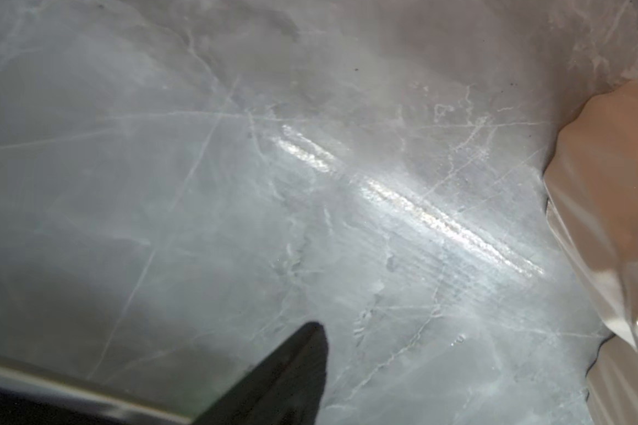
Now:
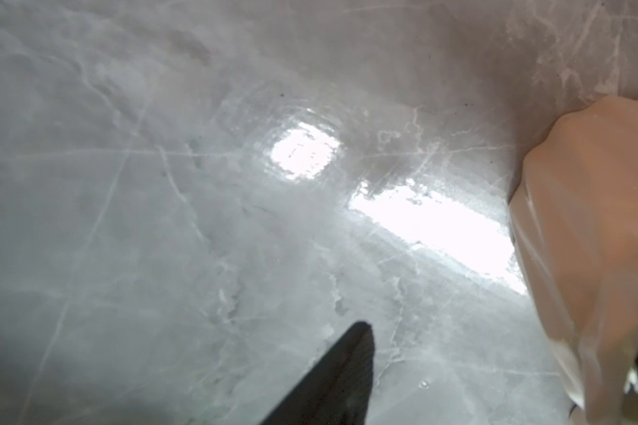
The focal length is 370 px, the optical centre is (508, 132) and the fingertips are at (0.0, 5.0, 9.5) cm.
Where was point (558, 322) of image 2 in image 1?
[605, 256]
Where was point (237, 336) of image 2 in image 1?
[299, 287]
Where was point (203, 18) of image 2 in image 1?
[296, 0]
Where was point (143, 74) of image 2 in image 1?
[241, 47]
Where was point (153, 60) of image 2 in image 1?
[250, 35]
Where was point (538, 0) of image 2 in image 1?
out of view
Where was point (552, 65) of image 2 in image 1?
[586, 52]
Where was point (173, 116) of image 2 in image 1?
[263, 84]
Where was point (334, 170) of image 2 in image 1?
[395, 138]
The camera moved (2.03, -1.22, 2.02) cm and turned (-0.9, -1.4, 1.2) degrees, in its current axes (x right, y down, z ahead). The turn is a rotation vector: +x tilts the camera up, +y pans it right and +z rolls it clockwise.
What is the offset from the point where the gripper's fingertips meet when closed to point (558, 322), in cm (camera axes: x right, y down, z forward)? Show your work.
In image 1: (605, 256)
Lens distortion: small
Corrected for the turn = (605, 256) rotated by (0.9, 1.4, -1.2) degrees = (617, 248)
Shift in y = 248 - 322 = -74 px
Pixels from centre = 248 - 132 = 116 px
Depth = (focal length * move down - pixels from centre * move ahead) / shift = (370 * (-1.22) - 116 * 2.02) / (-74) = (-451.4 - 234.32) / (-74) = -685.72 / (-74) = 9.3 cm
Right of the camera ≈ 1.3 cm
Down from the camera ≈ 4.5 cm
Offset = (right, down, depth) - fingertips = (1.3, 4.5, 9.3) - (0.0, 5.0, 9.5) = (1.3, -0.5, -0.2) cm
Between the fingers? yes
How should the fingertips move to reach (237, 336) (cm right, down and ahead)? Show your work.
In image 1: (299, 287)
Lens distortion: small
Corrected for the turn = (299, 287) rotated by (0.9, 1.4, -1.2) degrees = (315, 282)
Shift in x = 315 - 237 = 78 px
Pixels from centre = 315 - 508 = -193 px
Depth = (focal length * move right - pixels from centre * move ahead) / shift = (370 * 2.03 - (-193) * 2.02) / 78 = (751.1 - (-389.86)) / 78 = 1140.96 / 78 = 14.6 cm
Right of the camera ≈ -10.7 cm
Down from the camera ≈ 7.5 cm
Offset = (right, down, depth) - fingertips = (-10.7, 7.5, 14.6) - (0.0, 5.0, 9.5) = (-10.7, 2.5, 5.1) cm
Between the fingers? no
